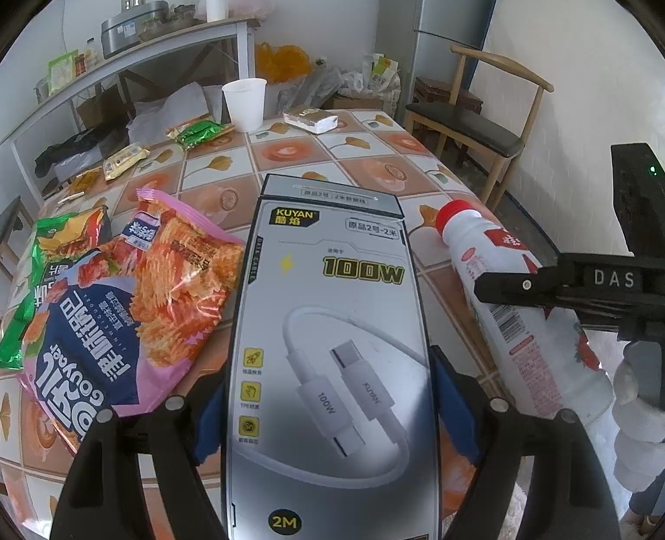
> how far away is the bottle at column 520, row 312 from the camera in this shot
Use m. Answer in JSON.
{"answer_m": 0.126}
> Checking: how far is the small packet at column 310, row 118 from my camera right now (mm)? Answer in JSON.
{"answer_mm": 380}
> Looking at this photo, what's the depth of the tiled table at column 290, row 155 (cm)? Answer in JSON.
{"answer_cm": 33.8}
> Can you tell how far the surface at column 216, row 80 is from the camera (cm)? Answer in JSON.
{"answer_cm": 120.0}
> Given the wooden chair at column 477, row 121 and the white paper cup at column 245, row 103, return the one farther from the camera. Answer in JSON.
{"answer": "wooden chair"}
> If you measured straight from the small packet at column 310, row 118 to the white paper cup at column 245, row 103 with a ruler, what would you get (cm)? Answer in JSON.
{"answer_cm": 11.1}
